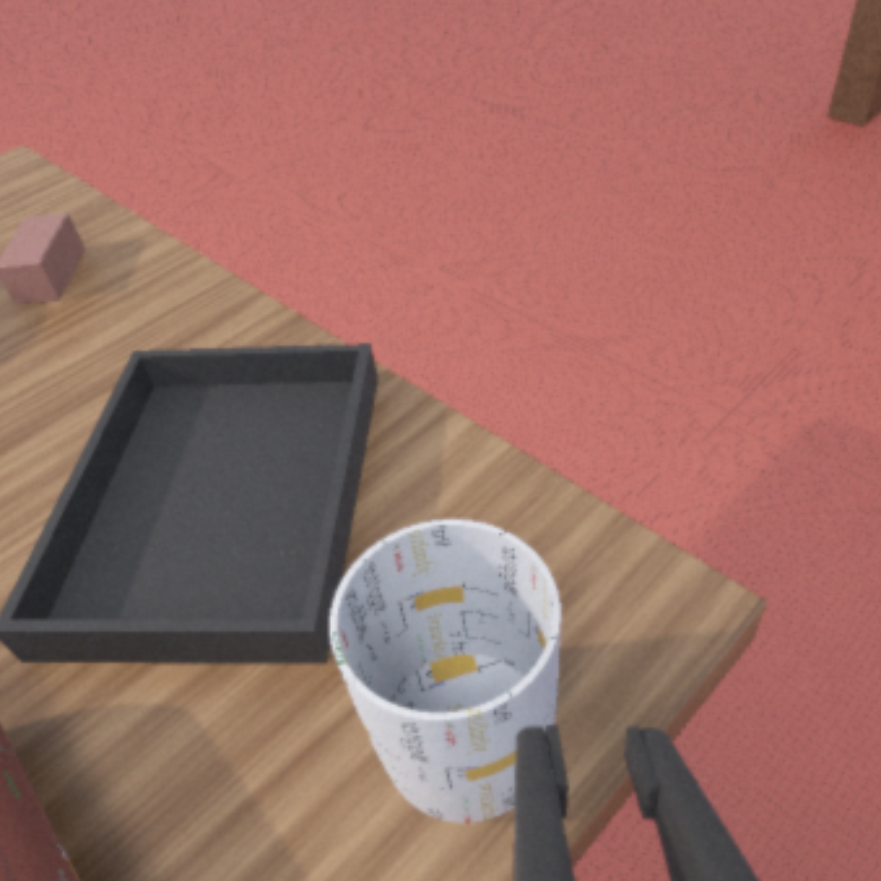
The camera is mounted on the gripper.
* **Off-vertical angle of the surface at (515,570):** 0°
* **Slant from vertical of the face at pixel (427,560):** 0°
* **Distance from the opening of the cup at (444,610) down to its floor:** 68 mm
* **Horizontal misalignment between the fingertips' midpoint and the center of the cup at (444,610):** 61 mm
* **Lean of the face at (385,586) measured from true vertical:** 0°
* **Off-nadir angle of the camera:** 45°
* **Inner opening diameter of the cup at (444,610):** 55 mm
